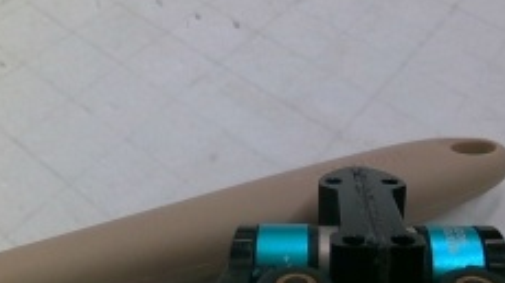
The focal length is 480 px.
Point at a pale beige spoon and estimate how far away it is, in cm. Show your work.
Pixel: (176, 242)
Opposite edges: (164, 207), (185, 281)
Size in the image = √((185 - 164)² + (281 - 207)²) = 77 px
Actual size ≈ 1.6 cm
Depth = focal length × actual size / size in the image = 480 × 1.6 / 77 = 10.0 cm
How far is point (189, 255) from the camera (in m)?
0.092
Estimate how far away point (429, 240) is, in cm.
8.0
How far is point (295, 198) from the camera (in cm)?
9.8
